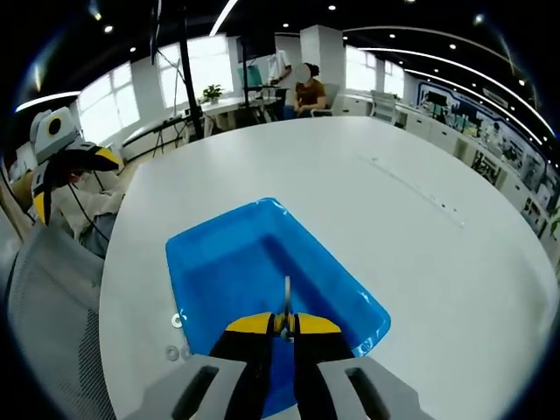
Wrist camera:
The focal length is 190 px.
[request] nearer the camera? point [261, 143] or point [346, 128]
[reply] Point [261, 143]
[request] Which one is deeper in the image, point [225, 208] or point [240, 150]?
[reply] Point [240, 150]
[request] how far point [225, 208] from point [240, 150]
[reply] 251 millimeters
